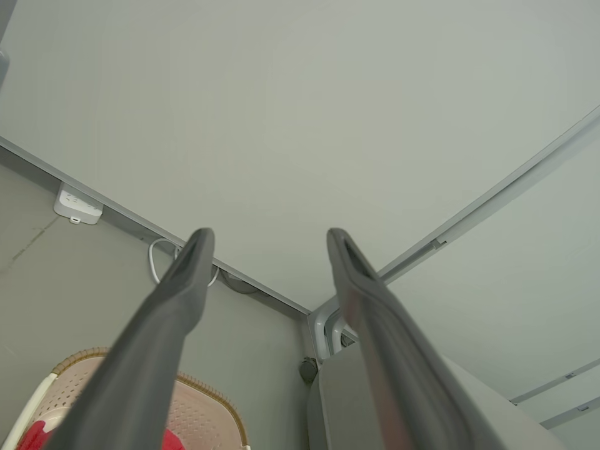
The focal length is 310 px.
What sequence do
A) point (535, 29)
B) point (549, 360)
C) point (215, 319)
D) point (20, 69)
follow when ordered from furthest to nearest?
point (549, 360), point (215, 319), point (535, 29), point (20, 69)

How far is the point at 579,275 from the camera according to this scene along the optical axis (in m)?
0.983

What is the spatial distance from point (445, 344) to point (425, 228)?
0.581 metres

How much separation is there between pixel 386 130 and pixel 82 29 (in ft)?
1.921

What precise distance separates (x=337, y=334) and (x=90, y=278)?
0.717 m

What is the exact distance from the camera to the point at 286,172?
668 mm

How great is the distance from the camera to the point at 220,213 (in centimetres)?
71.3

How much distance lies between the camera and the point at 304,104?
58.7 cm

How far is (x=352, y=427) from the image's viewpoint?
0.586 meters

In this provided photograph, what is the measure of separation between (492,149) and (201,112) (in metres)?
0.634

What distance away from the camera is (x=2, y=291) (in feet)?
1.521

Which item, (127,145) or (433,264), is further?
(433,264)

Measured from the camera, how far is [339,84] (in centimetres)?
57.3

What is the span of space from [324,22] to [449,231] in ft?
1.957

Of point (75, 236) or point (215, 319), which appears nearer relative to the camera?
point (75, 236)

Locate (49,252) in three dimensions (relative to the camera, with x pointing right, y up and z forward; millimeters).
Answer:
(-495, -55, 564)

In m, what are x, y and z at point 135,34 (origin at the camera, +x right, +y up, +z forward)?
(-0.279, 0.325, 0.482)

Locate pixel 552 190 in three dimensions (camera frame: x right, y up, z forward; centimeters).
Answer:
(63.1, 8.7, 77.9)

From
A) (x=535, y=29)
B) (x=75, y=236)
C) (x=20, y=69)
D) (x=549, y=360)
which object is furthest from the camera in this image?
(x=549, y=360)

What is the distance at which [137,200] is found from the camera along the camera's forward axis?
0.668 meters

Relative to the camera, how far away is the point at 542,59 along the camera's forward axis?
0.587m

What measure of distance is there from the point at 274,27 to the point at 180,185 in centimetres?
36.8

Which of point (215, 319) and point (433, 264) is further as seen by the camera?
point (433, 264)
